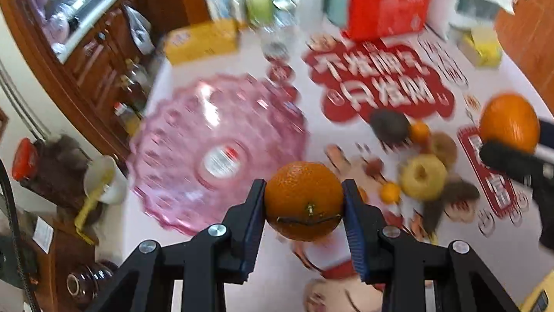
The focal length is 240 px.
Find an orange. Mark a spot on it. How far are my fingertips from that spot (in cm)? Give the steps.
Where the fingertips would meet: pixel (299, 188), depth: about 13.1 cm
Orange: pixel (304, 201), depth: about 9.7 cm
Ahead = object depth - fingertip depth = 9.7 - 13.1 = -3.4 cm
Right of the fingertips: about 0.2 cm
Down from the fingertips: about -0.3 cm
Distance = sqrt(ahead^2 + right^2 + down^2) = sqrt((-3.4)^2 + 0.2^2 + (-0.3)^2) = 3.4 cm
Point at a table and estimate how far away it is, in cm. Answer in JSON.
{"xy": [263, 309], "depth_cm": 24.4}
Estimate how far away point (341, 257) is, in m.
0.29
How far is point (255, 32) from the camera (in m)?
0.61
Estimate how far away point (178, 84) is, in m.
0.49
